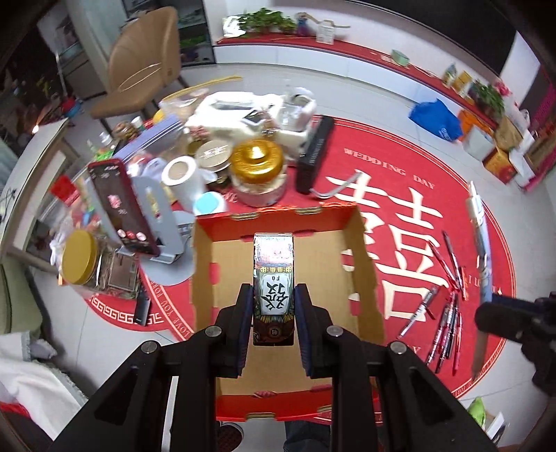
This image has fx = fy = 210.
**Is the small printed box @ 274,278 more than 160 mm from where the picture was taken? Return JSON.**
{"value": false}

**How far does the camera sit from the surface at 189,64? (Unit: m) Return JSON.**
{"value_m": 1.402}

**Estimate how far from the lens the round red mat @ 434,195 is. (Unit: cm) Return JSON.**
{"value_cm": 40.3}

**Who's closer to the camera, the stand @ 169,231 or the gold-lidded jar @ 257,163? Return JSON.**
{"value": "stand"}

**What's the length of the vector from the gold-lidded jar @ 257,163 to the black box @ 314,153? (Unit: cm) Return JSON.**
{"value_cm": 9.9}

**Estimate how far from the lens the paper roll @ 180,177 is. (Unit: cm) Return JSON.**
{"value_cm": 32.0}

